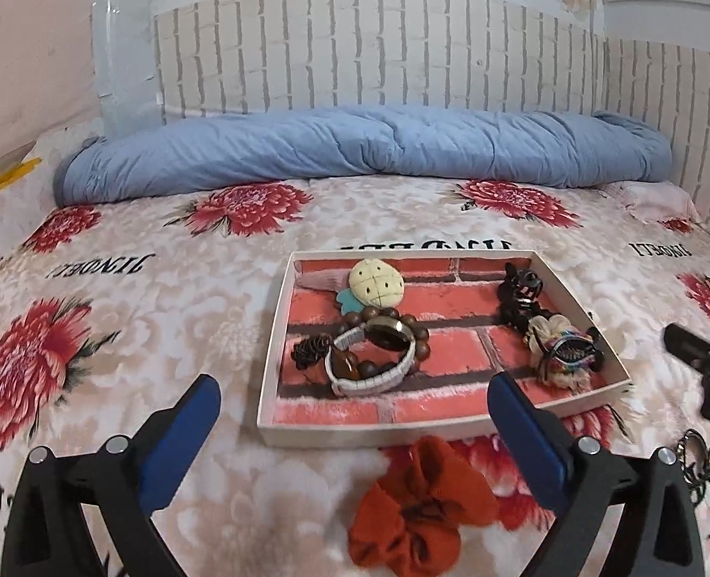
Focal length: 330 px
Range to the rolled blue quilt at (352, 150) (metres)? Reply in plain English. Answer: It's roughly 0.705 m from the lens.
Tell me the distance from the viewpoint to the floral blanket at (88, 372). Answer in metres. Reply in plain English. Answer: 0.258 m from the camera.
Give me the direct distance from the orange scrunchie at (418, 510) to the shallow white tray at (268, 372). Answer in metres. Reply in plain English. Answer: The distance is about 0.152 m.
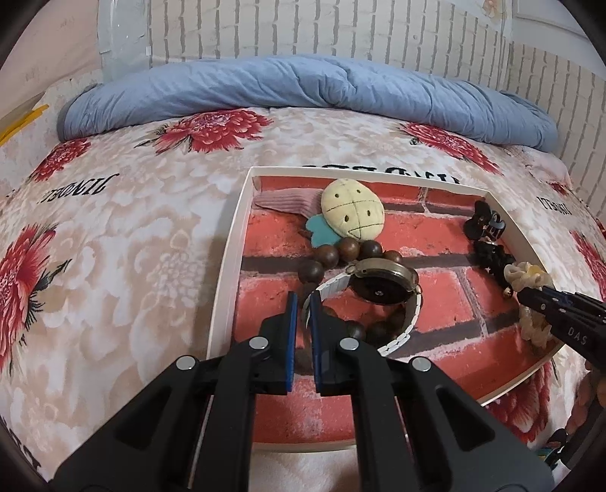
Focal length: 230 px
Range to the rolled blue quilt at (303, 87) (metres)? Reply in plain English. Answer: It's roughly 0.501 m from the lens.
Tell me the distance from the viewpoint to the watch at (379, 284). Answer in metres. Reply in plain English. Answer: 0.135 m from the camera.
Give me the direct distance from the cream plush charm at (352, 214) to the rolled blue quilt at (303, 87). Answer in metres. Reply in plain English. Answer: The distance is about 0.486 m.
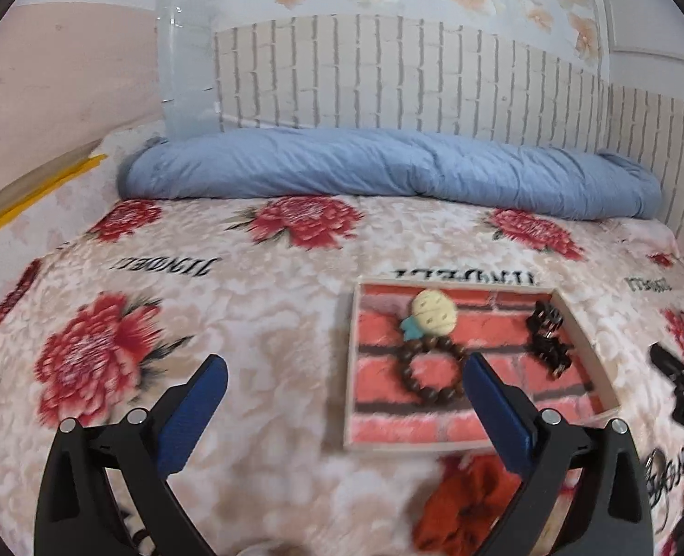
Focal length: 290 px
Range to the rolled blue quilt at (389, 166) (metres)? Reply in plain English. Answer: It's roughly 0.689 m from the lens.
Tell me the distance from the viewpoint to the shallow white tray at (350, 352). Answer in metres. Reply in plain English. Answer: 0.288 m from the camera.
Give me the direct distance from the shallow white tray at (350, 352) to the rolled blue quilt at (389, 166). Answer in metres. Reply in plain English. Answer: The distance is about 0.551 m.
